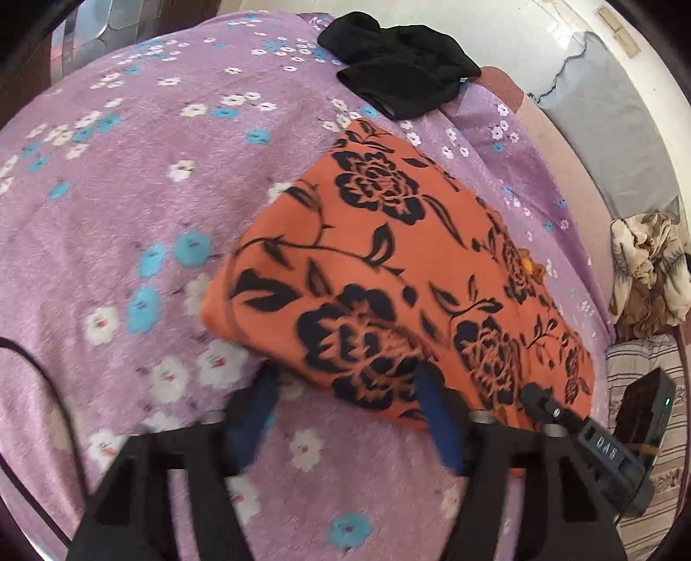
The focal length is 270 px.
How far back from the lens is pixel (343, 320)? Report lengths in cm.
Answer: ~12.1cm.
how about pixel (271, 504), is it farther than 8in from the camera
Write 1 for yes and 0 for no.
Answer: 0
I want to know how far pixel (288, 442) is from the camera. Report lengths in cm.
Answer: ~11.0cm.
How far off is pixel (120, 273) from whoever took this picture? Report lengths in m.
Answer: ~0.097m.
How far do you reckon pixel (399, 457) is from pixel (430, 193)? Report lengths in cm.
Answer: ~18.7cm.
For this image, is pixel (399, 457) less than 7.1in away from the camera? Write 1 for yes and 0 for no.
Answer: 1
